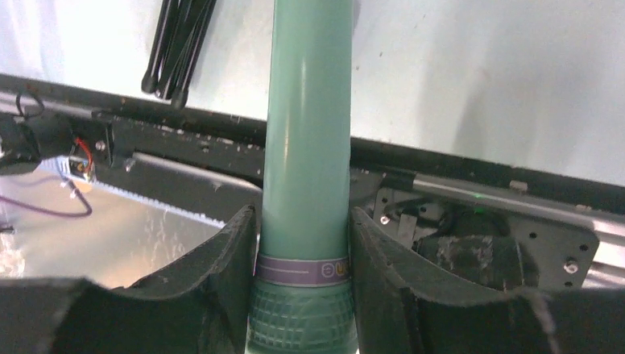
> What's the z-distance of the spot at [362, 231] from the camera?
4.4in
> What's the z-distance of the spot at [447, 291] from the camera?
2.5in
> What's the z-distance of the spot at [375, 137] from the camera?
14.4in
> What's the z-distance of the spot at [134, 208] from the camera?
21.8in
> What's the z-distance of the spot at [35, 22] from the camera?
20.2in
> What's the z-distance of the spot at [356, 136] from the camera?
14.8in
